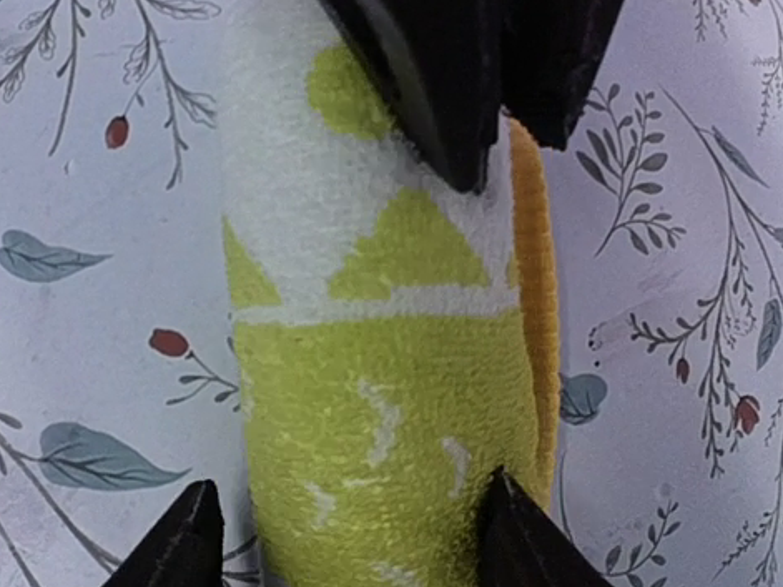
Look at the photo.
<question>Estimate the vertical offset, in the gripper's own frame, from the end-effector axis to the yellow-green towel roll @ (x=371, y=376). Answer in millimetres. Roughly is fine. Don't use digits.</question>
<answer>thirty-six millimetres up</answer>
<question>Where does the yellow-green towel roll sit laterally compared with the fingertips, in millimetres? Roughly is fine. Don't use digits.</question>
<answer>three millimetres to the right</answer>
